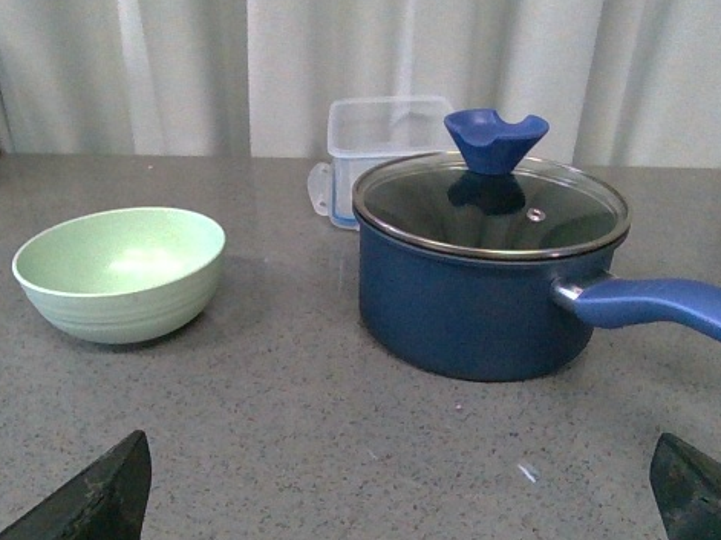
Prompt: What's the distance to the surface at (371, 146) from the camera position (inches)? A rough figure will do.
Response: 30 in

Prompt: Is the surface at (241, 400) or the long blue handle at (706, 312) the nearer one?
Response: the long blue handle at (706, 312)

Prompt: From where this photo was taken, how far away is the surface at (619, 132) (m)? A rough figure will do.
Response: 0.76 m

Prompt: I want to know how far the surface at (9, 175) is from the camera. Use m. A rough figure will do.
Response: 0.69 m

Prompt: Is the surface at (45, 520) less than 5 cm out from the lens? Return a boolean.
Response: false

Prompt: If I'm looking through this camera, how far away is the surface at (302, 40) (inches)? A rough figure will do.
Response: 28 in

